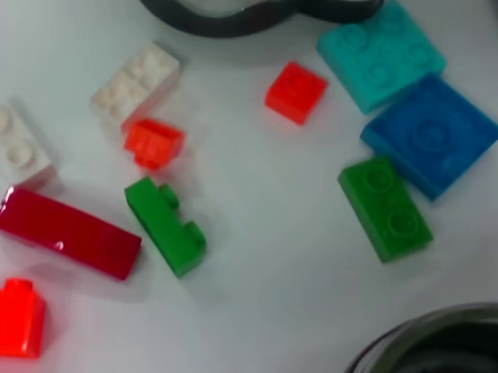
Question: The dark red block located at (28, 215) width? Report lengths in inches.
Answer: roughly 0.5 in

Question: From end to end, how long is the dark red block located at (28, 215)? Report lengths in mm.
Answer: 46 mm, roughly.

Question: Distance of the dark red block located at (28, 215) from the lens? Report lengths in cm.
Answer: 21.5 cm.

